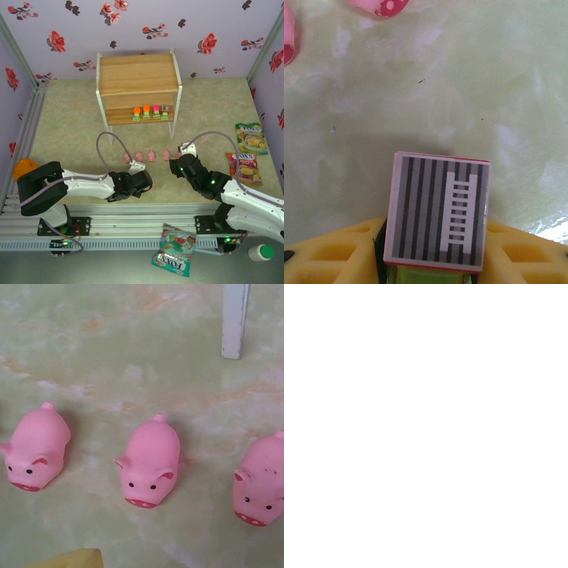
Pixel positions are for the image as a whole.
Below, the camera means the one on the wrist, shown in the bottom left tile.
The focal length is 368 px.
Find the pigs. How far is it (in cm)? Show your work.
Pixel: (149, 465)
Opposite edges: (127, 499), (173, 430)
Apparent size = sqrt((173 - 127)^2 + (499 - 430)^2) = 83 px
Real size ≈ 4.5 cm
Depth = focal length * real size / apparent size = 368 * 4.5 / 83 = 20.0 cm
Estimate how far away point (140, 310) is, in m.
0.276
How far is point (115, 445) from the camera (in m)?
0.225
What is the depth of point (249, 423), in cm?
22.8
